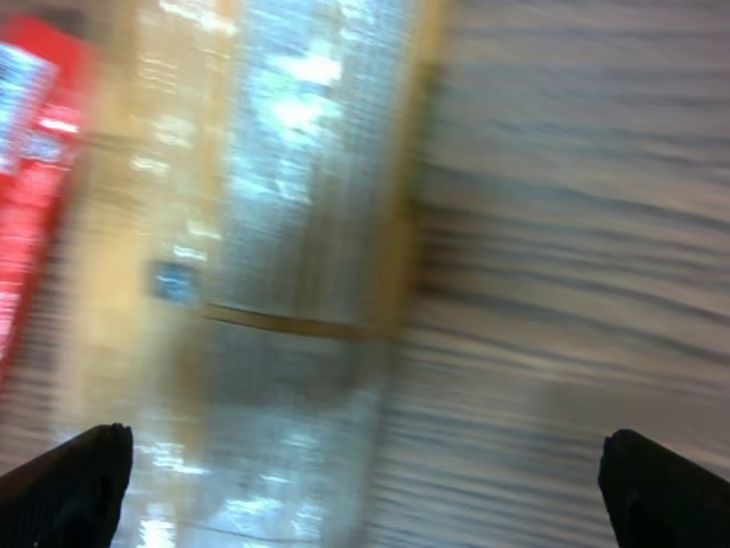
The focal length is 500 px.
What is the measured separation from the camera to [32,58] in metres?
0.130

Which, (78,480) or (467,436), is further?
(467,436)

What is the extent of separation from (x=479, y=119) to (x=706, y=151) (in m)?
0.055

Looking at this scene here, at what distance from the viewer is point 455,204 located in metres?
0.127

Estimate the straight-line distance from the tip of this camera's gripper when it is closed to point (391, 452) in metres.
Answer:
0.044

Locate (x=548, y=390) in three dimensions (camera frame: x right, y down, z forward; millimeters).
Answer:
(48, 31, 129)

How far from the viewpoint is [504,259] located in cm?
12.7

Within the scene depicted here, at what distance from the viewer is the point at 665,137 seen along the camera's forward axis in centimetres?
11.9

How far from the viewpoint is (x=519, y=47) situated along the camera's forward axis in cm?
12.2

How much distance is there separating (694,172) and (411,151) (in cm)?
6.9

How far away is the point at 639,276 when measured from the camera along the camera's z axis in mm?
123

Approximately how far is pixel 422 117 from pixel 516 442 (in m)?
0.089

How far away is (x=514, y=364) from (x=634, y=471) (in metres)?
0.048

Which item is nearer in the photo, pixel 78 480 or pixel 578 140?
pixel 78 480

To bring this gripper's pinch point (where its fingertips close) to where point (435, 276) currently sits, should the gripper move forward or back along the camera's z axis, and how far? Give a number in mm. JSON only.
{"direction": "forward", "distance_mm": 35}

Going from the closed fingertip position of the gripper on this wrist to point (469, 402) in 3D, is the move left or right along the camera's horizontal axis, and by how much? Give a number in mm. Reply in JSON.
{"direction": "right", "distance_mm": 27}

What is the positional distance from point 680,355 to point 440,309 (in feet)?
0.202

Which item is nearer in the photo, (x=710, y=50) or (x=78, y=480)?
(x=78, y=480)

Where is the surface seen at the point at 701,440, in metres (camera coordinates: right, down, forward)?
(0.087, 0.043, 0.125)

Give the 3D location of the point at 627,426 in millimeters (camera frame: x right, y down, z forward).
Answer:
(68, 40, 127)

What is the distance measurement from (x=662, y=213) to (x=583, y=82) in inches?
1.49

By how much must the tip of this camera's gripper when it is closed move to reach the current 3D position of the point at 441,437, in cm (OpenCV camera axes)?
(2.0, 1.0, 3.9)

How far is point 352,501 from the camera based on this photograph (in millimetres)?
137

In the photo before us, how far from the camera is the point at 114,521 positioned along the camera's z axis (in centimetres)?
9.2

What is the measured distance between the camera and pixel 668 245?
0.399ft
